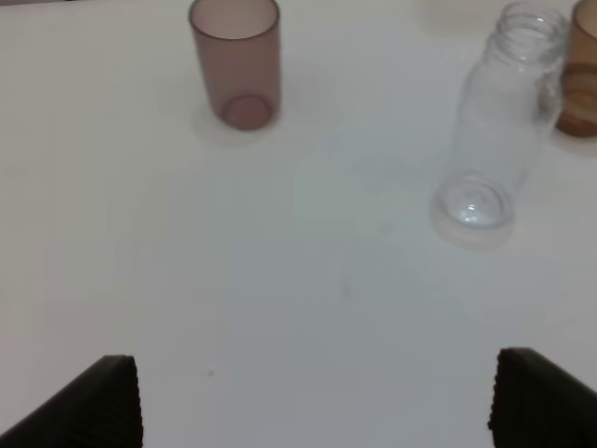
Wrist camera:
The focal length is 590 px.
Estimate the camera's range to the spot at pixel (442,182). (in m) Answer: Depth: 0.467m.
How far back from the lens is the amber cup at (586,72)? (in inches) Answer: It's 18.6in away.
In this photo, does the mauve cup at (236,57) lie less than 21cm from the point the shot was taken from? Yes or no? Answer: No
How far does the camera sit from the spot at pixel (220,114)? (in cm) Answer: Somewhere near 51.7cm.
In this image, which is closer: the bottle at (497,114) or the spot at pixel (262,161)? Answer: The bottle at (497,114).
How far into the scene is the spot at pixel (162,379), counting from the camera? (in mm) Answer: 379mm or so.
